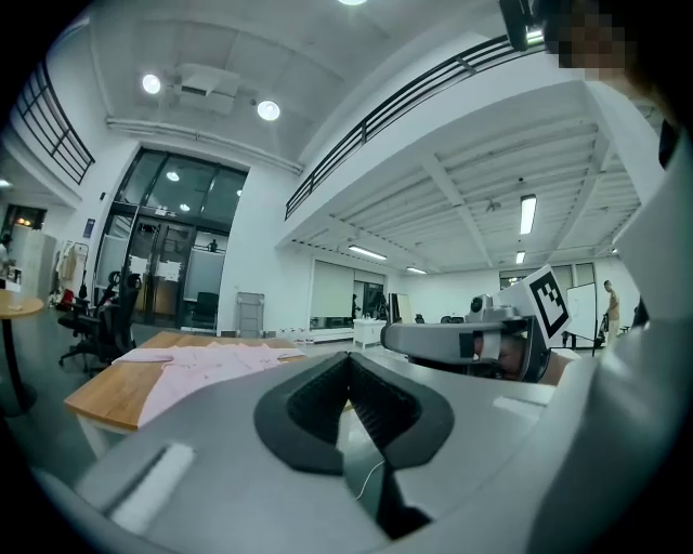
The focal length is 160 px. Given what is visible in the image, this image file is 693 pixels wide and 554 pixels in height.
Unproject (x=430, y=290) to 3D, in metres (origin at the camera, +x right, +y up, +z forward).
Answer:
(3.454, -0.672, 6.066)

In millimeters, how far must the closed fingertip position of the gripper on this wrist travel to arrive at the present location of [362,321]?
4780

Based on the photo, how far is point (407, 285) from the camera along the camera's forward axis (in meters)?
6.886

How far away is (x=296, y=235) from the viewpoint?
3.316 meters

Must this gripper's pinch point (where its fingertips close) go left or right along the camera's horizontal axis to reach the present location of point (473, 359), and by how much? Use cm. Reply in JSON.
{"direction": "right", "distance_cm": 9.8}

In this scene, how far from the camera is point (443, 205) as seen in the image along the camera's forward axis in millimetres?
2068

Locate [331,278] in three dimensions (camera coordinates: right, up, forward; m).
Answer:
(-0.396, -0.160, 5.328)

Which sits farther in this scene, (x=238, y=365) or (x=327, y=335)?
(x=327, y=335)

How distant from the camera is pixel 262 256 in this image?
12.869 ft

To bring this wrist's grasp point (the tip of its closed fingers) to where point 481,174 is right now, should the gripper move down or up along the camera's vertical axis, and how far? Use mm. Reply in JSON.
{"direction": "up", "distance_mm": 1175}

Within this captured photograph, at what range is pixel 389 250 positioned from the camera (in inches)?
164.00

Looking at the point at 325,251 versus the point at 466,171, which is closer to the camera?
the point at 466,171

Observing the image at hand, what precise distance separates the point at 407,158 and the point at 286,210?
389.3cm

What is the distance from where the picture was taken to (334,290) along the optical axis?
5336 millimetres

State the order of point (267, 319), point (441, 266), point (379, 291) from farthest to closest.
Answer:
1. point (379, 291)
2. point (441, 266)
3. point (267, 319)

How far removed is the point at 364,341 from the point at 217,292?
4.133 meters

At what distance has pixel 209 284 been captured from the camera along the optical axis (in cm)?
335.4

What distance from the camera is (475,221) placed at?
88.85 inches

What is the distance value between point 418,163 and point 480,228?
2.020 meters

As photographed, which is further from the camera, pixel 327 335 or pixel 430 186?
pixel 327 335

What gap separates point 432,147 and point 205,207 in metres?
4.958

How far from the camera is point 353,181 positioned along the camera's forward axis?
164.5 cm

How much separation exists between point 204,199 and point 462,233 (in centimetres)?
616.6

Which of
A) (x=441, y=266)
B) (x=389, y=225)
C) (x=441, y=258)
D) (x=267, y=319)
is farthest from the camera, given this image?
(x=441, y=266)

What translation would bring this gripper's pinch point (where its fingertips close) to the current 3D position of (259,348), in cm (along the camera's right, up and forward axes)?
(-56.6, -44.5, 84.3)

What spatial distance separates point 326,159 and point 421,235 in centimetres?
244.2

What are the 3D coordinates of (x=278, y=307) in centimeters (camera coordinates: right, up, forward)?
(-169.2, -88.9, 403.9)
